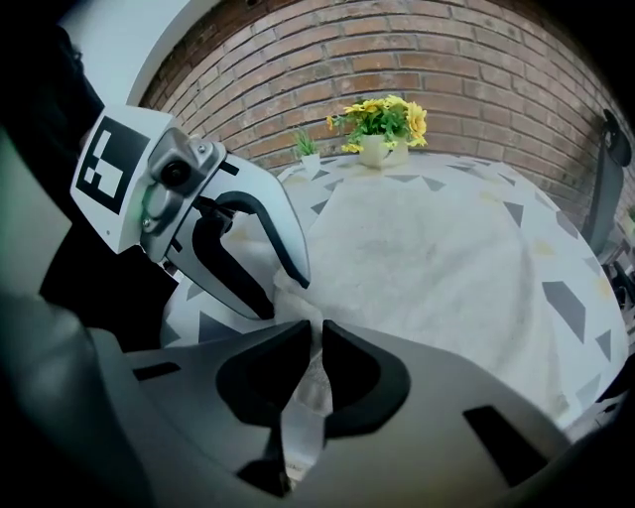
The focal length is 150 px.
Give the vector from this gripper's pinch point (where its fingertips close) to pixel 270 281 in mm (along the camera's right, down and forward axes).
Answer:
(-49, -19, 57)

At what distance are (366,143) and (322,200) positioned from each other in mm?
191

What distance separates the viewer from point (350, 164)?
14.86 inches

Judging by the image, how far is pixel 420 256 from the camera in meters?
0.14

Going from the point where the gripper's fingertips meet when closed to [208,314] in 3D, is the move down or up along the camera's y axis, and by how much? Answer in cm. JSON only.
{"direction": "down", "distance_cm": 2.2}

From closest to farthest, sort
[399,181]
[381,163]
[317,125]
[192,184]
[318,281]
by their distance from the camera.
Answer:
[192,184]
[318,281]
[399,181]
[381,163]
[317,125]

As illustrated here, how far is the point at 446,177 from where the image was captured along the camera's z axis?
240 millimetres

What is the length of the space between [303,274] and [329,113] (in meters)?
0.48

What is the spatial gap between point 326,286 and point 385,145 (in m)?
0.29

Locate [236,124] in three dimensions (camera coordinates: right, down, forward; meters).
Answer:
(-0.305, -0.467, 0.412)

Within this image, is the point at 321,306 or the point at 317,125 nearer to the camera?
the point at 321,306

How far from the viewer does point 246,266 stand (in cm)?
19.0

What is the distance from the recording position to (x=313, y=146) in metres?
0.36

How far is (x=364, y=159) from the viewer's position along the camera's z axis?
33.4cm

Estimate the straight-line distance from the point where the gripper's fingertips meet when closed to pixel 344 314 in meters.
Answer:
0.03

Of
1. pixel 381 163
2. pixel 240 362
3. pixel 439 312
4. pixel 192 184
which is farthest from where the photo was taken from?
pixel 381 163

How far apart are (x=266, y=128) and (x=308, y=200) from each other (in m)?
0.39

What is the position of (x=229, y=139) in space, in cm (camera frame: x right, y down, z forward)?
(-35.5, -44.2, 45.9)

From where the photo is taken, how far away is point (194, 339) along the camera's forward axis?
0.12 metres

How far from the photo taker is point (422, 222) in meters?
0.17

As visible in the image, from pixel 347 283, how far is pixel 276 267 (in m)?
0.09

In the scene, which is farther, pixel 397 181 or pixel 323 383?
pixel 397 181

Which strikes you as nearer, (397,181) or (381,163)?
(397,181)

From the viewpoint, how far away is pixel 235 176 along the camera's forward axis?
0.293ft

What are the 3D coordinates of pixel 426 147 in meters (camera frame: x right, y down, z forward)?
(0.321, -0.312, 0.341)

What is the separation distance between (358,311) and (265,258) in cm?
13.4

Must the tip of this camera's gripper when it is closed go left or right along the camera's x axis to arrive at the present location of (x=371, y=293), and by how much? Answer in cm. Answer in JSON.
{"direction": "right", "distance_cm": 5.3}
